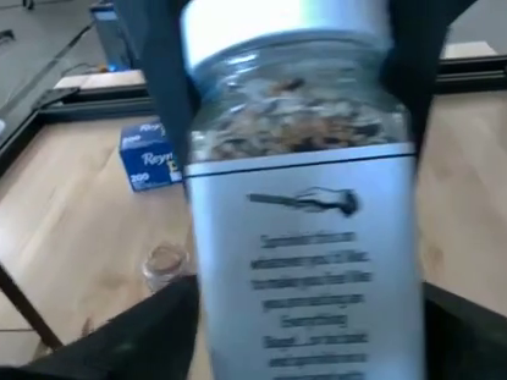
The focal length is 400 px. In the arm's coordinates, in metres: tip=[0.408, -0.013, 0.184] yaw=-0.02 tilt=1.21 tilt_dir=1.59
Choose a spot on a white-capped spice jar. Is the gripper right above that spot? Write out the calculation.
White-capped spice jar: pixel (301, 169)
Going straight down, the gripper lands at: (289, 290)
Error right in the image ≈ 0.003 m
Error up in the image ≈ -0.013 m (measured parallel to the ground, though from here the point appears above the landing spot)
Image right, in the arm's axes = (cos(yaw), sin(yaw)) = (cos(-0.02), sin(-0.02)) = (1.000, -0.020)
Image up, in the arm's axes = (-sin(yaw), cos(yaw)) = (0.020, 1.000)
Move = error right · image right + error up · image up = 0.003 · (1.000, -0.020) + (-0.013) · (0.020, 1.000) = (0.003, -0.013) m
Goal = tip + move = (0.408, -0.013) + (0.003, -0.013) = (0.411, -0.026) m
Distance to move = √(0.003² + (-0.013)²) = 0.013 m
Lined up (within 0.02 m)? 0.013 < 0.02, so yes
